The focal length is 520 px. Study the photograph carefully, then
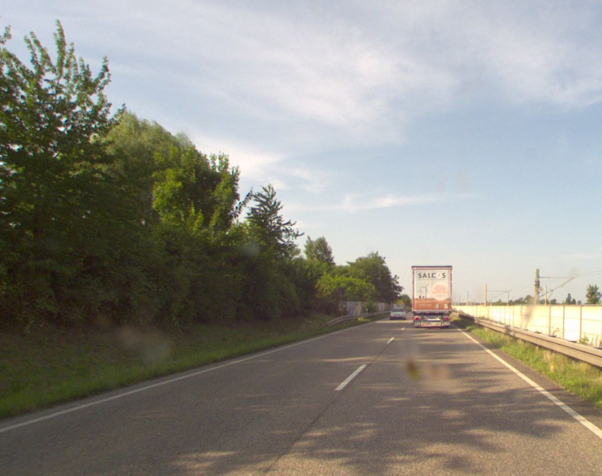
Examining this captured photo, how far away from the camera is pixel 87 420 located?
25.6ft

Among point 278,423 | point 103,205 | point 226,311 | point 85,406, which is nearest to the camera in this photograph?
point 278,423

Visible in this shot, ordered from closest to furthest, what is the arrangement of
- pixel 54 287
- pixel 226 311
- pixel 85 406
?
1. pixel 85 406
2. pixel 54 287
3. pixel 226 311

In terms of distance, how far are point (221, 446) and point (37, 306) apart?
13.4 metres

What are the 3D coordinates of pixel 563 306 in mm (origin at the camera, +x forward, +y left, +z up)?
(40818, -22636, -5602)

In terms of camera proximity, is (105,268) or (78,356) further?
(105,268)

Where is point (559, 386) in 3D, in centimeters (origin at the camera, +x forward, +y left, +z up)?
(847, -471, -265)

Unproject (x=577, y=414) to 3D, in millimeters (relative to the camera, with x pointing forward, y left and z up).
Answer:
(6267, -3769, -2370)

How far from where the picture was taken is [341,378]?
10865mm

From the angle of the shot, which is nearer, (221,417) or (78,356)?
(221,417)

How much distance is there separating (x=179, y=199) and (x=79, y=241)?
8.32m

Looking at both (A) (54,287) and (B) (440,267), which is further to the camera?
(B) (440,267)

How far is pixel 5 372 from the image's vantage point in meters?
12.3

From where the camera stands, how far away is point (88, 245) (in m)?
19.9

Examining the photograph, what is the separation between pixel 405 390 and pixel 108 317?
14.2m

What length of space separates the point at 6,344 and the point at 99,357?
80.2 inches

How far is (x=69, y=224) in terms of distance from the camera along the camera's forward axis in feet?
56.9

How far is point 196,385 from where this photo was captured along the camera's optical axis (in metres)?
10.8

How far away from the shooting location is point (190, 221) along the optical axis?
87.4 feet

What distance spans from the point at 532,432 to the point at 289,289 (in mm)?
32342

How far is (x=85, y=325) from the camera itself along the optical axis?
18.6 m

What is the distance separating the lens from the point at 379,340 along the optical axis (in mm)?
22764

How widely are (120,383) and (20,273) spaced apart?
723cm
